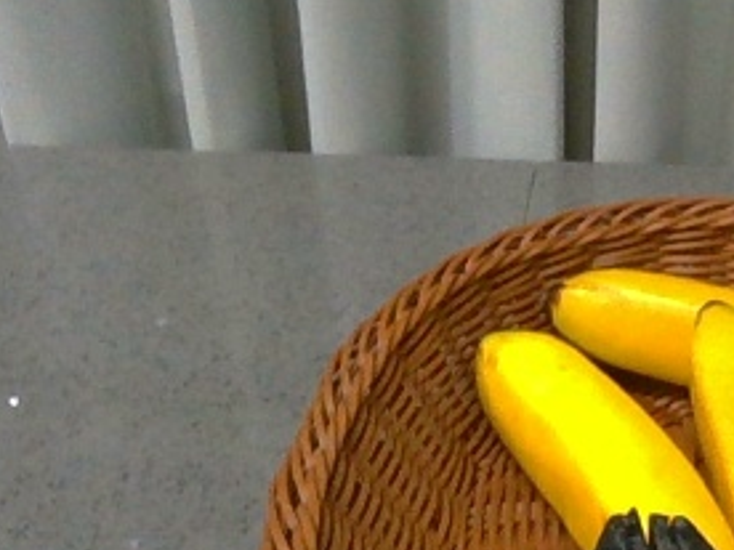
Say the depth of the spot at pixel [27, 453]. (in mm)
416 millimeters
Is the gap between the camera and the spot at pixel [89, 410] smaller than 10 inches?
No
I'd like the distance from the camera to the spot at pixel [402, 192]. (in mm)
599 millimeters
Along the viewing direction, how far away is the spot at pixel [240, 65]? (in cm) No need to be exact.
66 centimeters
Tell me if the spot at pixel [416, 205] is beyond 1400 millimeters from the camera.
No
